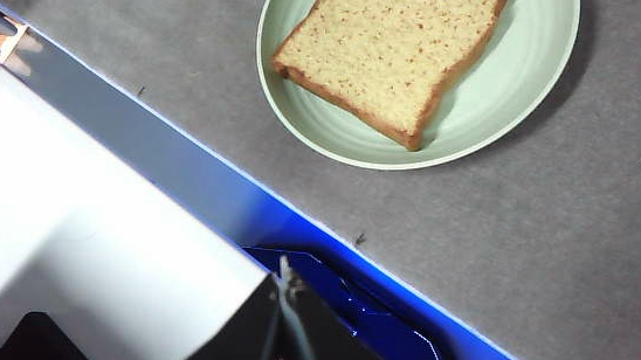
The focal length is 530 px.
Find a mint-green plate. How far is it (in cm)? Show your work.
Pixel: (519, 68)
Opposite edges: (257, 37), (574, 37)
Size in the image = 574 - 257 = 317 px
Physical size ≈ 19.6 cm
Depth = focal length * physical size / size in the image = 530 * 19.6 / 317 = 32.8 cm
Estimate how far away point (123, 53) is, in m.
0.44
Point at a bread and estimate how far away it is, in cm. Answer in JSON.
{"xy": [405, 16], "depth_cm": 33.8}
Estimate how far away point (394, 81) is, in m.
0.33
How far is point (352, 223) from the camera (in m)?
0.34
